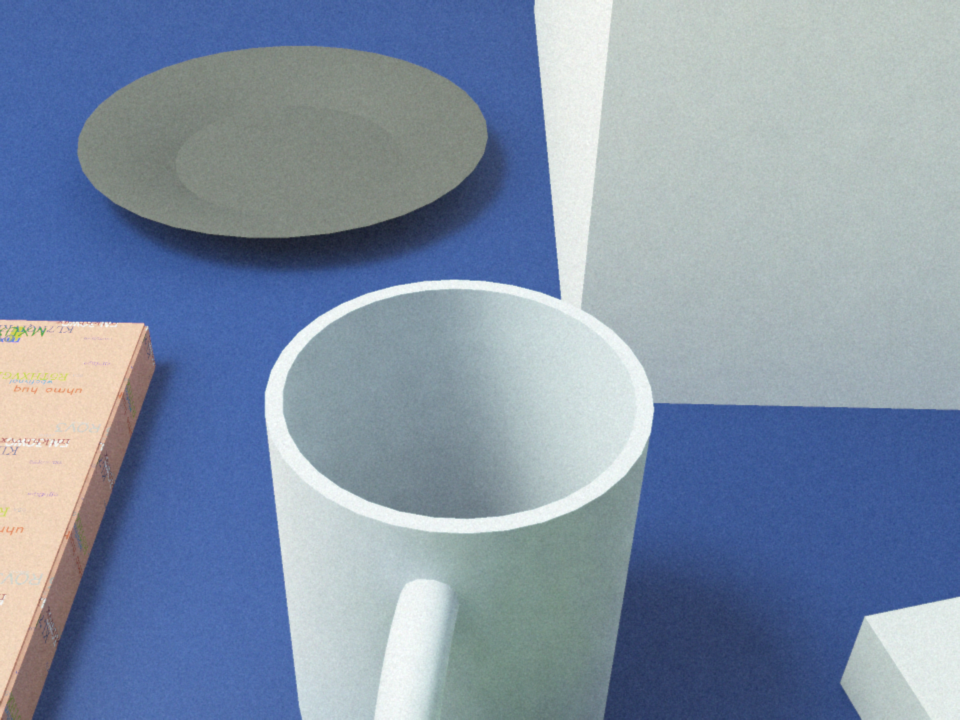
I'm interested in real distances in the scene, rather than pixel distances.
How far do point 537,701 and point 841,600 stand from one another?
0.344 ft

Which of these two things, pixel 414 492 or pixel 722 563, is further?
pixel 722 563

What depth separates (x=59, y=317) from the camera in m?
0.367

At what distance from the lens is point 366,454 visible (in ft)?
0.833

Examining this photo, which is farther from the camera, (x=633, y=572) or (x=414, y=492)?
(x=633, y=572)

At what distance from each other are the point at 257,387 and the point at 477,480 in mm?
101

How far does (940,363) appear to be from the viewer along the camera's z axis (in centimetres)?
33.3

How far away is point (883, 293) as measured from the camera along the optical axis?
0.318 metres

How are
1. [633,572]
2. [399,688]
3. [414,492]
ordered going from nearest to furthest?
[399,688]
[414,492]
[633,572]

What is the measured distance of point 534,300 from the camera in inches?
9.15

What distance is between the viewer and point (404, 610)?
0.184 meters

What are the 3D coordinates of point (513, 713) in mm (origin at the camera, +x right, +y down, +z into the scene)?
(6, 66, 216)

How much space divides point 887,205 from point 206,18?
0.372 metres

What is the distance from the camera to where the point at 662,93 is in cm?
28.0

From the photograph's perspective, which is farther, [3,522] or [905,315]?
[905,315]

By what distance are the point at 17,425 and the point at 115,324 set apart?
47 millimetres

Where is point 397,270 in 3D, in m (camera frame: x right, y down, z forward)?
(-0.028, -0.031, 0.393)

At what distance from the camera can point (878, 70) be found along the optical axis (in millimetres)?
277

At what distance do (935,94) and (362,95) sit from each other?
0.258 m

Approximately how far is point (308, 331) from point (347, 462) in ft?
0.131

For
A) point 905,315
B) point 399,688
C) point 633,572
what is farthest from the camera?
point 905,315

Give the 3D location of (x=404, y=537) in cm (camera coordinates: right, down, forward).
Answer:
(-1.2, 2.8, 18.5)

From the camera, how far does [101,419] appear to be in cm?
30.6
